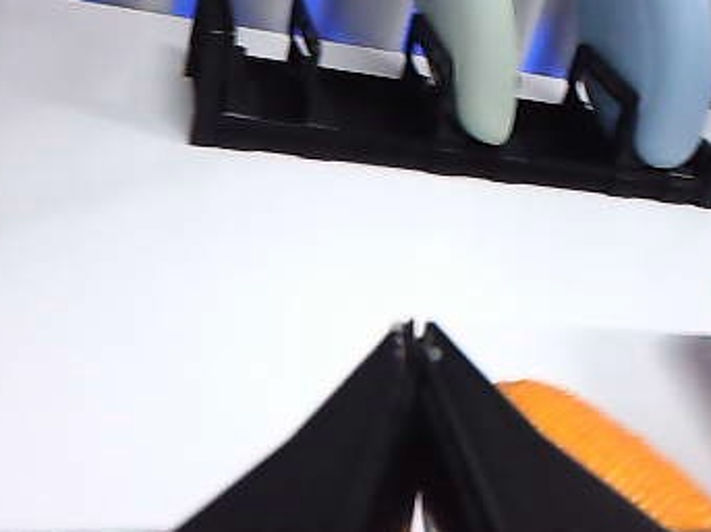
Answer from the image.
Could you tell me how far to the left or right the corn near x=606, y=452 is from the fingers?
Right 8cm.
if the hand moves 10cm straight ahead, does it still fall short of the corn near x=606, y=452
Yes.
